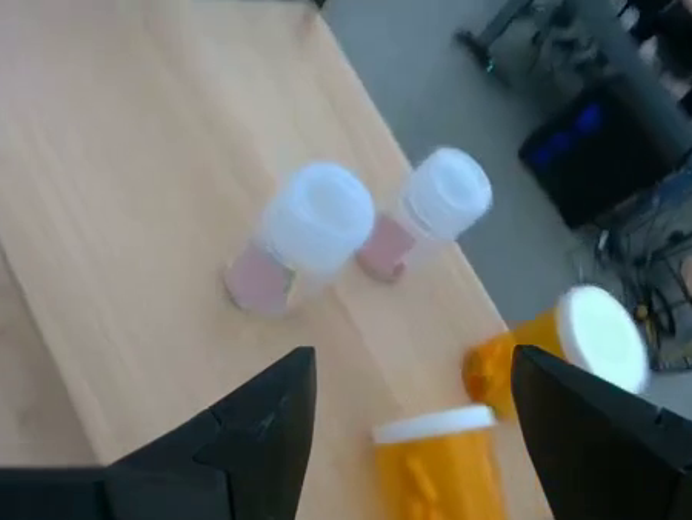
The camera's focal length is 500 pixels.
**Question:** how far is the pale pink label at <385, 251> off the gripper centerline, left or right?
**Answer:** Measured left/right from the fingertips, the pale pink label at <385, 251> sits 0.2 centimeters to the left.

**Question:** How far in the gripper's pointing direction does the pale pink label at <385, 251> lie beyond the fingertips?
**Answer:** The pale pink label at <385, 251> lies ahead of the gripper tips, along the gripper axis, by 11.0 centimeters.

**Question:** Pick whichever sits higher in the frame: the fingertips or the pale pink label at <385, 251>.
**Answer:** The pale pink label at <385, 251> is higher in the frame.

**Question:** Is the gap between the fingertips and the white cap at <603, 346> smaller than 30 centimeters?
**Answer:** yes

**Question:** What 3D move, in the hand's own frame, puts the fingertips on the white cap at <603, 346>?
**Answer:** Using the gripper's own axes, the move from the fingertips to the white cap at <603, 346> is 7.9 centimeters to the right, 3.4 centimeters down and 7.1 centimeters forward.

